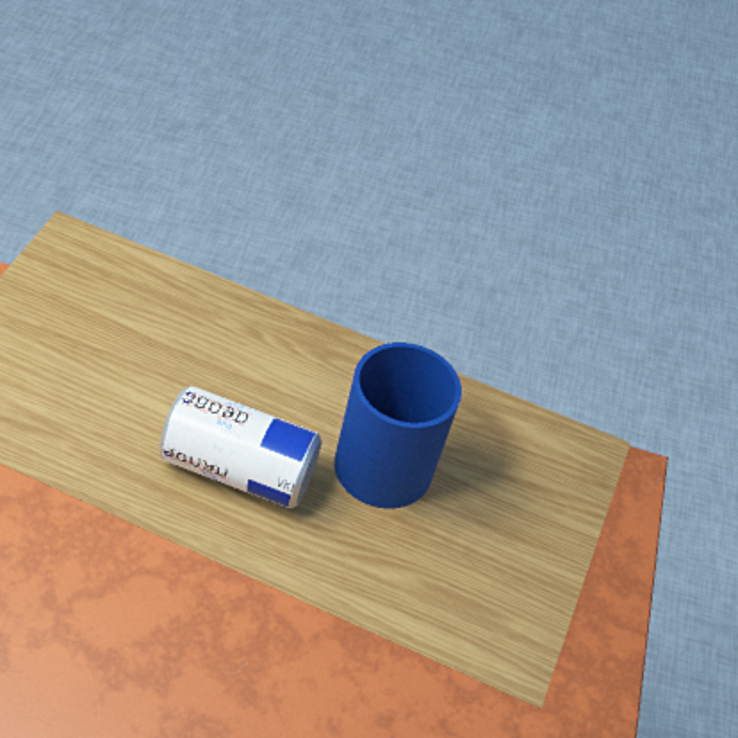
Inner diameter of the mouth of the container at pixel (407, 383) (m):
0.078
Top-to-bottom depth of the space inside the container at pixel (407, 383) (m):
0.112
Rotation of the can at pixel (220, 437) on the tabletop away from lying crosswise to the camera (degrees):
18
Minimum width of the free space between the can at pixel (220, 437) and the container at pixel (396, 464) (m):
0.016
